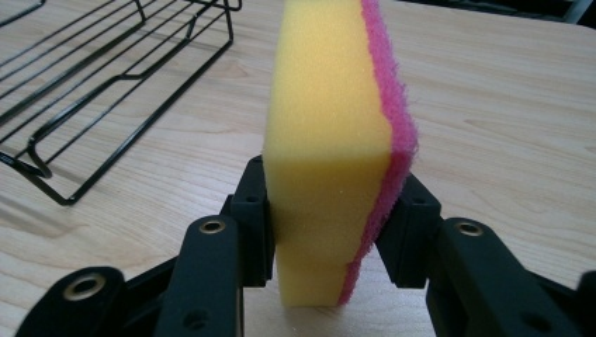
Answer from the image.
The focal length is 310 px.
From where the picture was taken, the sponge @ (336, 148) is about 2.5 inches away.
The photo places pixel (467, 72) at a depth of 10.1 inches.
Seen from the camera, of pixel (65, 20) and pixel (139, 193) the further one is pixel (65, 20).
